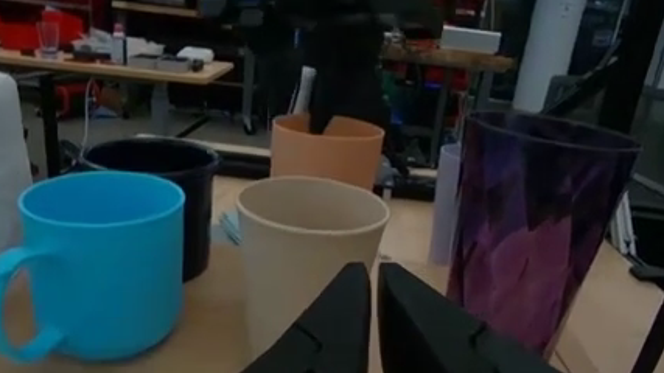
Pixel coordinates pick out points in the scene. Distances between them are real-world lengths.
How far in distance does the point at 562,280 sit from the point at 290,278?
0.147m

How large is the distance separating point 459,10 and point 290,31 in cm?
389.7

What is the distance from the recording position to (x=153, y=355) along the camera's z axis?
30.2 centimetres

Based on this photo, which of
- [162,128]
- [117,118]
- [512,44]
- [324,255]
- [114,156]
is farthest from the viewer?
[512,44]

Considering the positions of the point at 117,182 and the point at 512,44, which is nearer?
the point at 117,182

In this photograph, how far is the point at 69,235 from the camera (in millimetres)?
248

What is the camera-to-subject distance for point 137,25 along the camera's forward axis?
16.819 ft

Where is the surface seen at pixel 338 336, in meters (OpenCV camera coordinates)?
(0.001, 0.021, 0.071)

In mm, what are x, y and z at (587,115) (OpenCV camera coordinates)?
(379, -105, 748)

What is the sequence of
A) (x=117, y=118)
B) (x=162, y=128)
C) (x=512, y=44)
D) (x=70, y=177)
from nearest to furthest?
(x=70, y=177), (x=162, y=128), (x=117, y=118), (x=512, y=44)

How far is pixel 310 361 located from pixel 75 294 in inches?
9.45

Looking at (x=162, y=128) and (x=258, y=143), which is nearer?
(x=162, y=128)

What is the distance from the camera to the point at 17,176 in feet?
1.127

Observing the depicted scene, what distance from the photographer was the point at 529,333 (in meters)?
0.284

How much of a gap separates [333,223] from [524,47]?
569.6 cm

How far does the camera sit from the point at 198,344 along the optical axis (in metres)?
0.318

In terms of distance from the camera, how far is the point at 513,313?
280mm

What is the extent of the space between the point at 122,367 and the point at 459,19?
4063 millimetres

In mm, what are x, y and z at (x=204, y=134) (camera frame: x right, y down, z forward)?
(-1219, -495, 4835)

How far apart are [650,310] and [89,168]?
55.3 cm

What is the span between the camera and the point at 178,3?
4.997 metres

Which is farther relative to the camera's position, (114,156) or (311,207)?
(114,156)

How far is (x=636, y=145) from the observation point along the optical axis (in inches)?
9.93
